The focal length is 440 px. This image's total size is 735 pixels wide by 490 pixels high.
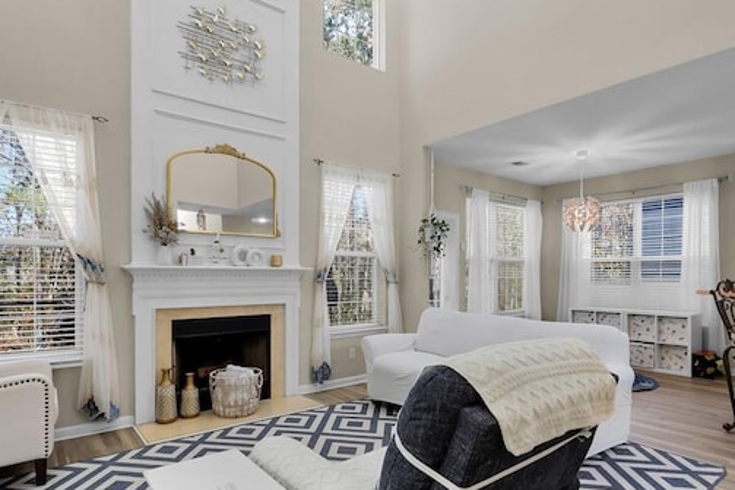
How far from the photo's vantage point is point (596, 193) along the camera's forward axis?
6.86m

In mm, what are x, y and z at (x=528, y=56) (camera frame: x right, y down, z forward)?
(1482, -1738, 4233)

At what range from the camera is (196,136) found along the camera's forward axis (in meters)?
3.93

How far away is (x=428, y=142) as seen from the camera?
205 inches

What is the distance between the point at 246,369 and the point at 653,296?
18.2 ft

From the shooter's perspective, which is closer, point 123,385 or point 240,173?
point 123,385

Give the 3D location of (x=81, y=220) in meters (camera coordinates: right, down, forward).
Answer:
(-2.17, -0.18, 3.26)

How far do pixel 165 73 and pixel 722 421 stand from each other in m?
5.57

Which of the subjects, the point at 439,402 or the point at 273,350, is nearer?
the point at 439,402

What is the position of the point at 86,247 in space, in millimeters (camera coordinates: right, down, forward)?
(-2131, 26, 3260)

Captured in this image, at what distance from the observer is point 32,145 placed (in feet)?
10.4

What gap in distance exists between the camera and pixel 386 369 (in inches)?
149

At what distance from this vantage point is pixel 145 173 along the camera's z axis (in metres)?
3.63

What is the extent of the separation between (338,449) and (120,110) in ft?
10.3

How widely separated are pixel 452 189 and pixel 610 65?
8.93ft

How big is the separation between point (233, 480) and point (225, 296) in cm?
266

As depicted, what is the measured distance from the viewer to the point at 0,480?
2479mm

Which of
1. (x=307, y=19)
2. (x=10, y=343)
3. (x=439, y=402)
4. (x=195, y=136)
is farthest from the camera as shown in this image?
(x=307, y=19)

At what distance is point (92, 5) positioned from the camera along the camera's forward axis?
349cm

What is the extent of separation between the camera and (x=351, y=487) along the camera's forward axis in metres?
1.39

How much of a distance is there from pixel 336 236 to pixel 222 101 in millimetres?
1747

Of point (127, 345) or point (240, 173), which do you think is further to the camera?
point (240, 173)

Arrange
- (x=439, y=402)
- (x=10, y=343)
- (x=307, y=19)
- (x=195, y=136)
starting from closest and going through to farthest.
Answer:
(x=439, y=402)
(x=10, y=343)
(x=195, y=136)
(x=307, y=19)
